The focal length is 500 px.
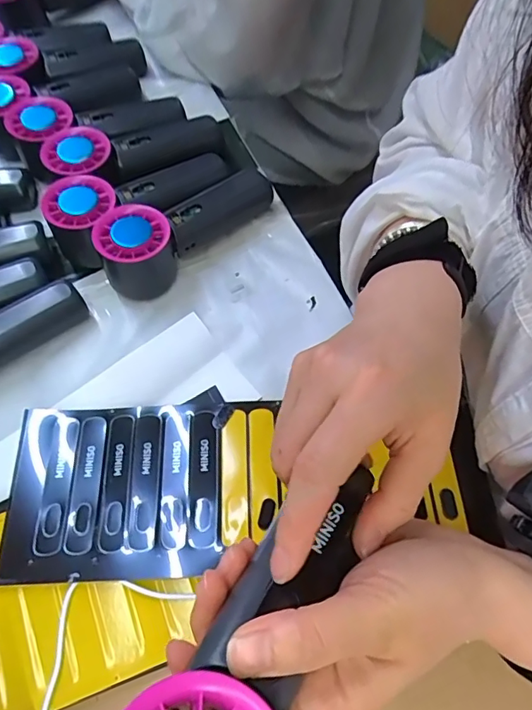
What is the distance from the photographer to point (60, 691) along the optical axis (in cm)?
27.8

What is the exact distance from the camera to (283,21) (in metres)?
0.493

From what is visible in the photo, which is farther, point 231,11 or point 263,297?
point 231,11

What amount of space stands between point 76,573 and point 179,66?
47.7 cm

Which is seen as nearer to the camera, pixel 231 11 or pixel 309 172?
pixel 231 11

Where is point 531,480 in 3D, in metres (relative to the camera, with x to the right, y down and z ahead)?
(0.133, 0.063, 0.248)

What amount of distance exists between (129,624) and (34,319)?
0.229m

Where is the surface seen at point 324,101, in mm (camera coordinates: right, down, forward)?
(73, -317, 637)

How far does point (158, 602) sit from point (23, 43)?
52.2 cm

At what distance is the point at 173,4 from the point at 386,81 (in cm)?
28.2

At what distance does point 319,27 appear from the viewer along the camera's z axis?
0.532 m

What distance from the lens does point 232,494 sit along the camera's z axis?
31.8 cm

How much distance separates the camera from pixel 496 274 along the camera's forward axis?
0.922 ft

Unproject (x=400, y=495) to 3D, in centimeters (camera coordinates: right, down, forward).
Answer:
(5.4, 5.7, 19.9)

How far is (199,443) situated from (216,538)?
0.209 feet

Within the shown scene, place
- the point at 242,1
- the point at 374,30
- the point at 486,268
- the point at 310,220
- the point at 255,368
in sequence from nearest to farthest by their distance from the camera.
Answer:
the point at 486,268 → the point at 255,368 → the point at 242,1 → the point at 374,30 → the point at 310,220

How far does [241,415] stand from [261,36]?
377 millimetres

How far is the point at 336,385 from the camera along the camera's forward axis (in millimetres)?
188

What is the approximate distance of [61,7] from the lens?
1.925 feet

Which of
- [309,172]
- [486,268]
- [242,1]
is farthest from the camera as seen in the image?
[309,172]

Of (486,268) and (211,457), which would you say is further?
(211,457)

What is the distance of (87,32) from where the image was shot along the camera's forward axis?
546 millimetres

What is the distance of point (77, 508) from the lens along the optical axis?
31.4cm
